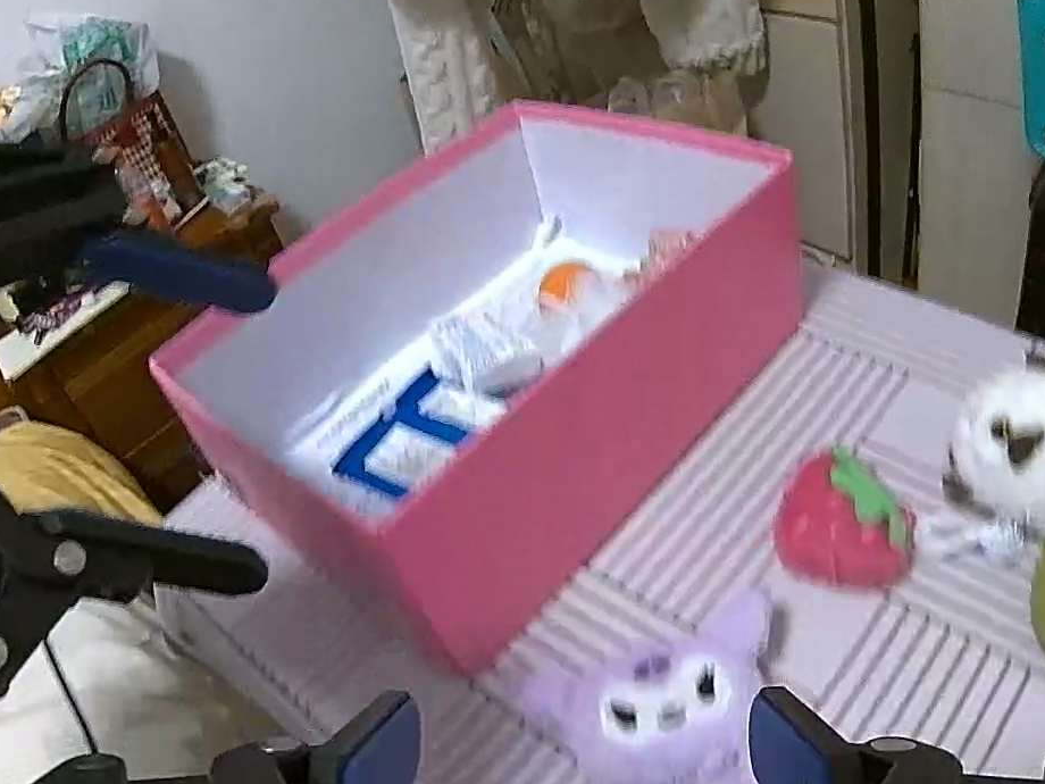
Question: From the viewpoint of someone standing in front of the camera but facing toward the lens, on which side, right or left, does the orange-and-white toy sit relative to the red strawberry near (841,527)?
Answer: right

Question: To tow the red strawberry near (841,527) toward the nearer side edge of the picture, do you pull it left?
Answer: no

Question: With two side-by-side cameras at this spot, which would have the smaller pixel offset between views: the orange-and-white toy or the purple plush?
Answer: the orange-and-white toy

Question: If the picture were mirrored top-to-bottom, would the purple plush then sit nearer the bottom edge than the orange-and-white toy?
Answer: no

